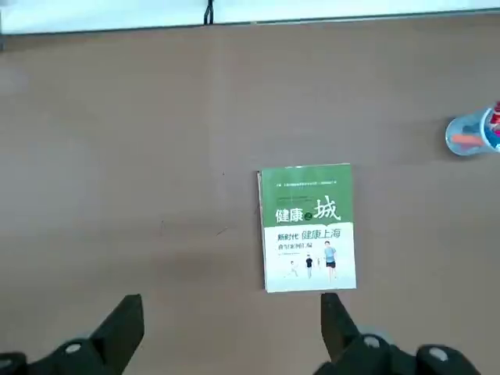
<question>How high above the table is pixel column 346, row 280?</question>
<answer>Approximately 41 millimeters.</answer>
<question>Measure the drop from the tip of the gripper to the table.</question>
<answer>Approximately 465 millimeters.</answer>
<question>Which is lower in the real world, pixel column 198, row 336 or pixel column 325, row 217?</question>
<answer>Pixel column 198, row 336.</answer>
